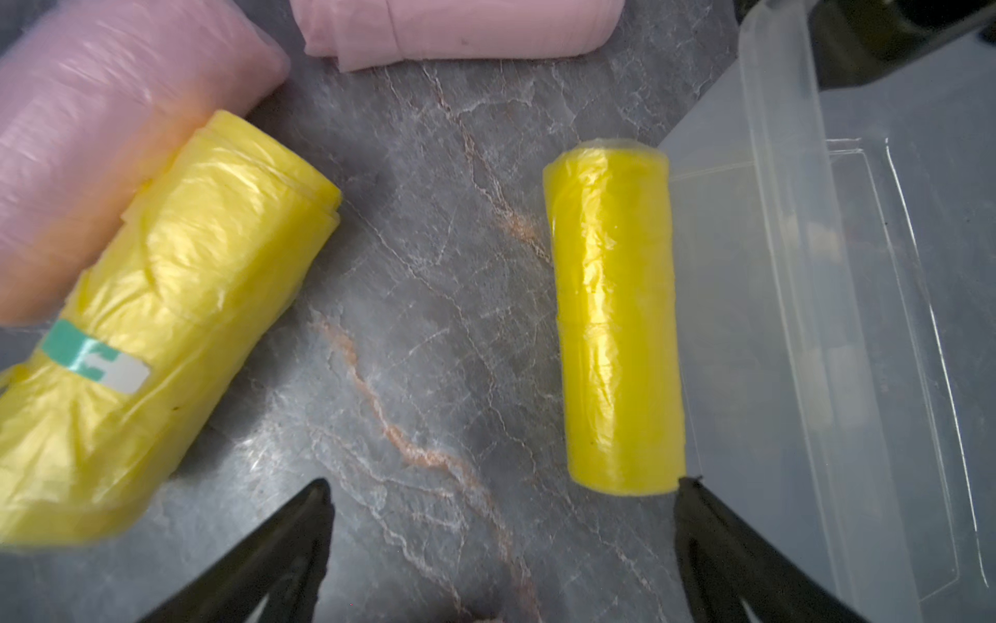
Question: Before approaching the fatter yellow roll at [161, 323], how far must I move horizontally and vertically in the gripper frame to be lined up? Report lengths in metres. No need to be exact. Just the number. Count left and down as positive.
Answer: (0.11, -0.03)

